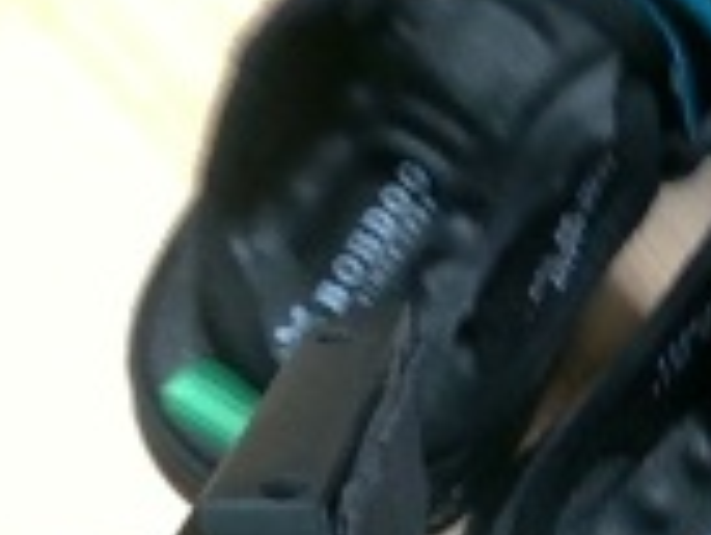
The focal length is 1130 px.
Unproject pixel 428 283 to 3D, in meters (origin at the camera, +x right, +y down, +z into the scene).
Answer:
(0.012, 0.002, 0.173)

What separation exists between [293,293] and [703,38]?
7.3cm

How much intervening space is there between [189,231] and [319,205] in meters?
0.025

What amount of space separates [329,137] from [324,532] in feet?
0.365

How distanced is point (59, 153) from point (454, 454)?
0.115m

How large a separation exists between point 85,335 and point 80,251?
1.7 centimetres

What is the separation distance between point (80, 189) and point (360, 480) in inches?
6.88

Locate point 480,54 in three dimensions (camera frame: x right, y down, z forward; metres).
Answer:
(0.019, -0.032, 0.169)

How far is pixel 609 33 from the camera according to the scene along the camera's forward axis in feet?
0.540

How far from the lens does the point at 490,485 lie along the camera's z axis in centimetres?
17.9

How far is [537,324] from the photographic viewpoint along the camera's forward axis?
17.3cm

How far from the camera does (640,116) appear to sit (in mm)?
167

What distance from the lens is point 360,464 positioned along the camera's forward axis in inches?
3.15

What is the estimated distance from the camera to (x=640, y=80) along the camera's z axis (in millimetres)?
167

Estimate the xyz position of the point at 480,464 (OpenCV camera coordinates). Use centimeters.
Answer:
(2.0, 3.1, 17.6)

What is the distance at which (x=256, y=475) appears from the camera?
76mm

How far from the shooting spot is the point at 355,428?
8.3 cm

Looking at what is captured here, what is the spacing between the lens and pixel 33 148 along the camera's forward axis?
0.807 ft
